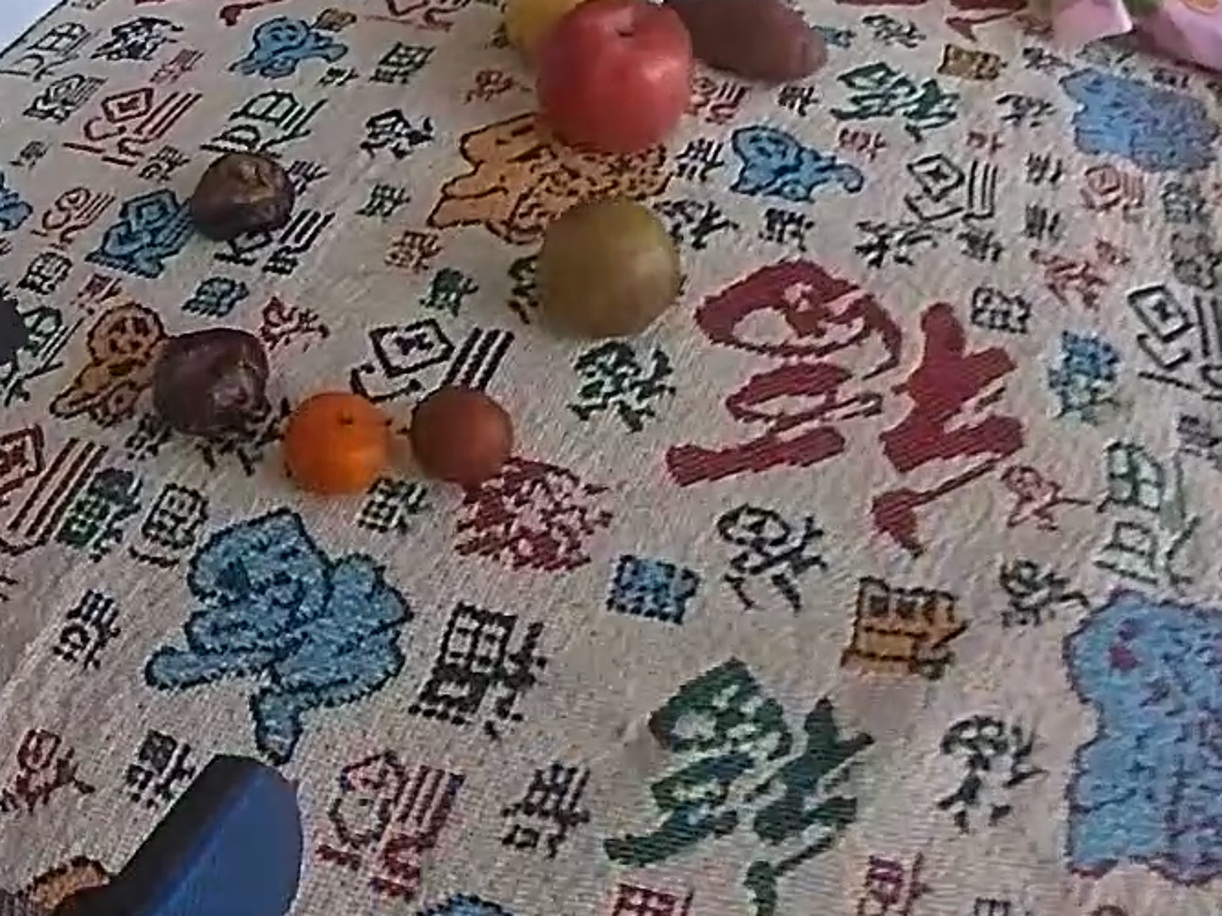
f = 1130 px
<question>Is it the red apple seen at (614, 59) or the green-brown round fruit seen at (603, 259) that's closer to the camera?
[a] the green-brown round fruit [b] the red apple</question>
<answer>a</answer>
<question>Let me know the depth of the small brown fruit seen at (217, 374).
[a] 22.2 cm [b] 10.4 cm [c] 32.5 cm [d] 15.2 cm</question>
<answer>c</answer>
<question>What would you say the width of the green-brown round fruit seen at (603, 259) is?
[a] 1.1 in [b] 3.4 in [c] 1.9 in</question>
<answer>c</answer>
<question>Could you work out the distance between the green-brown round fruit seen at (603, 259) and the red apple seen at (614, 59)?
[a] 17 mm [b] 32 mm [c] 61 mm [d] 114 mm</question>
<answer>d</answer>
